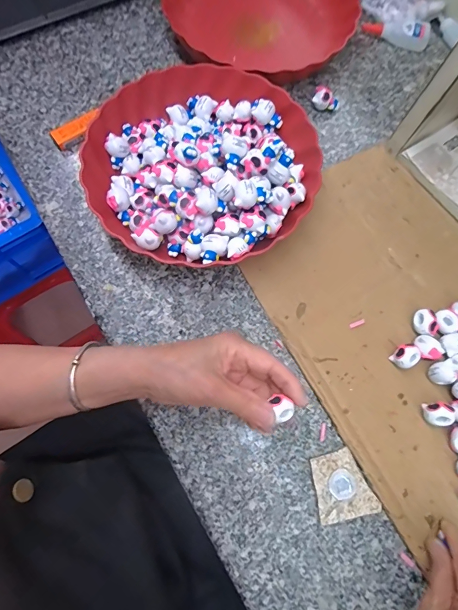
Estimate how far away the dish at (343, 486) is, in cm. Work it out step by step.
Edge pixels: (342, 468), (342, 501)
Physical size ≈ 3.0 cm
Size in pixels = 501 - 468 = 33 px
Focal length ≈ 360 px
Distance = focal length × physical size / size in pixels = 360 × 3.0 / 33 = 32.7 cm
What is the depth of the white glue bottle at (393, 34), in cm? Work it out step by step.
Edge pixels: (361, 27), (429, 38)
Physical size ≈ 9.4 cm
Size in pixels = √((429 - 361)² + (38 - 27)²) = 69 px
Distance = focal length × physical size / size in pixels = 360 × 9.4 / 69 = 49.0 cm
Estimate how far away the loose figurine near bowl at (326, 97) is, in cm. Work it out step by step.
Edge pixels: (311, 101), (338, 101)
Physical size ≈ 3.4 cm
Size in pixels = 338 - 311 = 27 px
Distance = focal length × physical size / size in pixels = 360 × 3.4 / 27 = 45.3 cm
